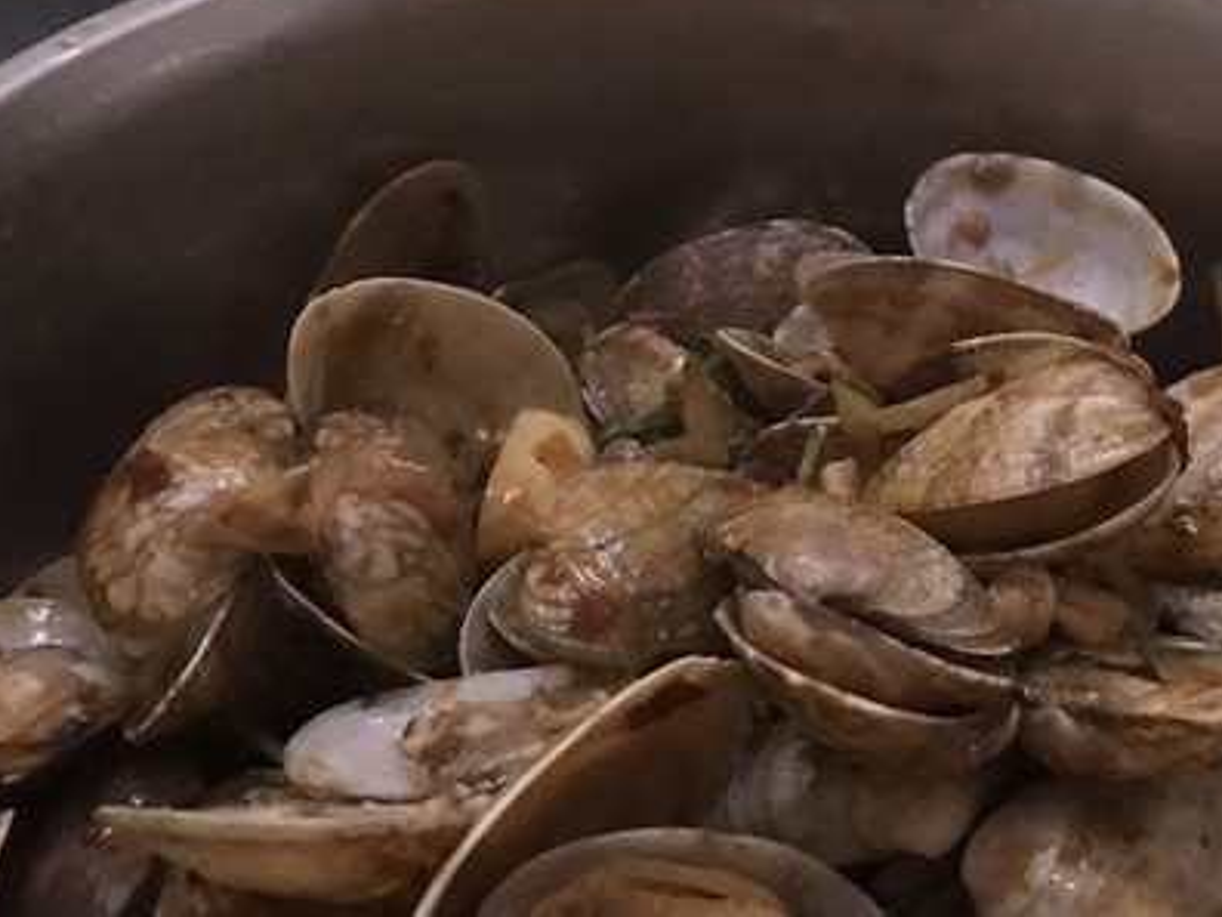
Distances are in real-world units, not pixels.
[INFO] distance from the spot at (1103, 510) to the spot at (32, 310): 14.0 cm.
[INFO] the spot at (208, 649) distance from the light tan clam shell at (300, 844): 4.2 cm.
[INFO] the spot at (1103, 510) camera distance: 33.1 cm.
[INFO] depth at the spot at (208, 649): 33.6 cm.
